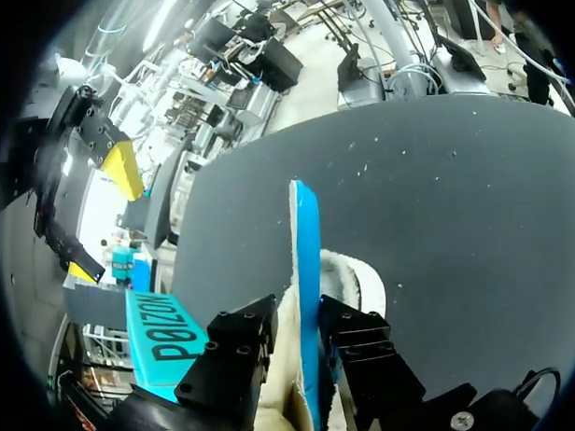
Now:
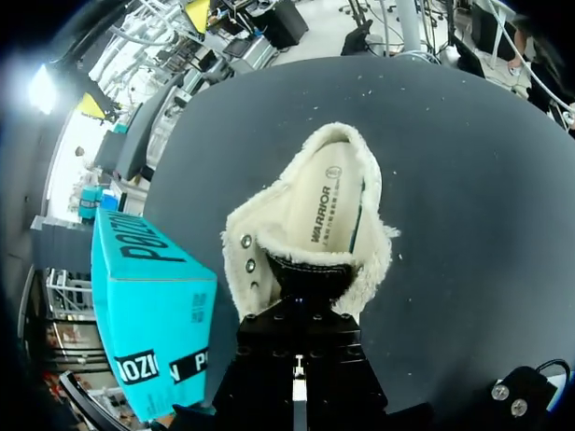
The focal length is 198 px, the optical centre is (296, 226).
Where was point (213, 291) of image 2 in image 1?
hidden
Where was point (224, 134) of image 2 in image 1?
[229, 228]
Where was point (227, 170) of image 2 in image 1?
[236, 270]
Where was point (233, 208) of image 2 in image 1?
hidden
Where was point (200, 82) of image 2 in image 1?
[213, 137]
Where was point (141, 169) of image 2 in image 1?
[167, 236]
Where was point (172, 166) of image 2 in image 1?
[190, 251]
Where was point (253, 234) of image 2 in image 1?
hidden
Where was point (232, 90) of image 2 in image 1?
[230, 171]
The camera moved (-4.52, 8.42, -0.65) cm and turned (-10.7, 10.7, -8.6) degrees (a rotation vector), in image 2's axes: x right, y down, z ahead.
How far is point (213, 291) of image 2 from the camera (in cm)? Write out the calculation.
In image 1: hidden, so can't triangulate
Depth ≈ 24.2 cm
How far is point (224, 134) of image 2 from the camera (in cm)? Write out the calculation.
In image 1: (229, 228)
Lens distortion: too large to triangulate
Depth ≈ 30.8 cm
